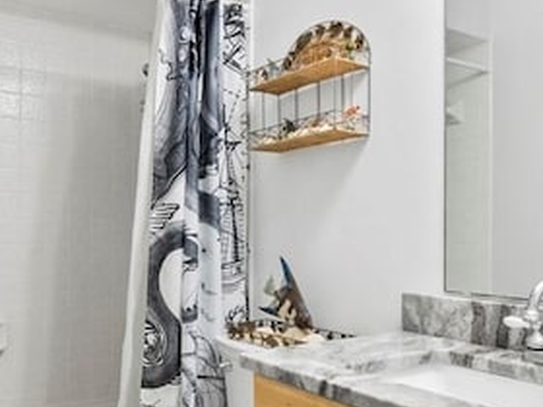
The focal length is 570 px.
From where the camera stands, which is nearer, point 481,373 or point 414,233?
point 481,373

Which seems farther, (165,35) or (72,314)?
(72,314)

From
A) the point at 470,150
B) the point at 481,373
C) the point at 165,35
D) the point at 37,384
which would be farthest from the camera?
the point at 37,384

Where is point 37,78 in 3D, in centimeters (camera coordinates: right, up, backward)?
(-102, 55, -234)

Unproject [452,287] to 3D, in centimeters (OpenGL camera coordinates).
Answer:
(44, -22, -157)

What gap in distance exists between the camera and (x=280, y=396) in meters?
1.18

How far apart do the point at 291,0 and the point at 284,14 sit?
53 millimetres

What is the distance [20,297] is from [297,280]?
1.20 meters

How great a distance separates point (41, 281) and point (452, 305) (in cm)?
164

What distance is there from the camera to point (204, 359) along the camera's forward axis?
1830mm

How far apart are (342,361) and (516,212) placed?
1.90 ft

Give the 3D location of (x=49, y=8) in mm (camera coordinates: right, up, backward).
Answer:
(-967, 847, -2353)

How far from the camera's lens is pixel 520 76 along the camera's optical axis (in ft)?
4.94

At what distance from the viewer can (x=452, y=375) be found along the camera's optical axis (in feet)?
4.37

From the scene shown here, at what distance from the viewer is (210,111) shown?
1939 mm

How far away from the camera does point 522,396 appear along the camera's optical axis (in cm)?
123

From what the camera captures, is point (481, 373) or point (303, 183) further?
point (303, 183)

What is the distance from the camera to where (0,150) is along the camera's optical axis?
2.22 meters

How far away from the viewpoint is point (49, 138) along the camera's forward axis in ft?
7.75

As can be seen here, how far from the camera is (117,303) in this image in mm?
2559

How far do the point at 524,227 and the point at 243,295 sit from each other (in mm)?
892

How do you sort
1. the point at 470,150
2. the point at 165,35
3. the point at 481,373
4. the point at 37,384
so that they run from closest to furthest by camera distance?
the point at 481,373 < the point at 470,150 < the point at 165,35 < the point at 37,384

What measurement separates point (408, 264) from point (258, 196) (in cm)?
67
